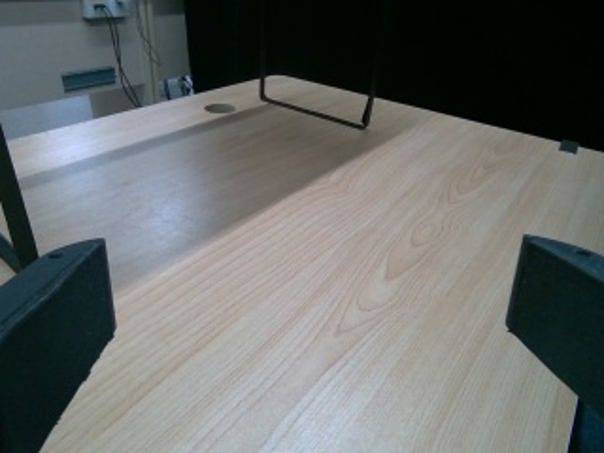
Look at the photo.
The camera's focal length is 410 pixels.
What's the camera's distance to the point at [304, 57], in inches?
54.3 in
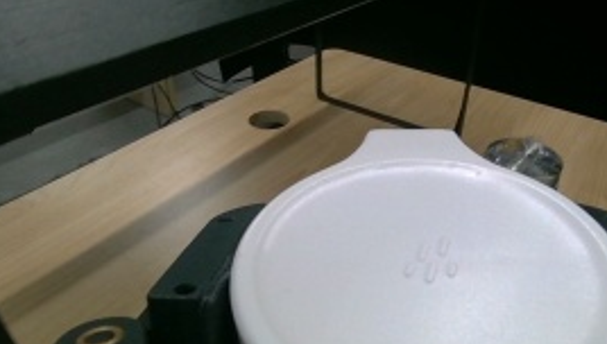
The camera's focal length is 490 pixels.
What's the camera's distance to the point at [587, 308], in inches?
2.5 in
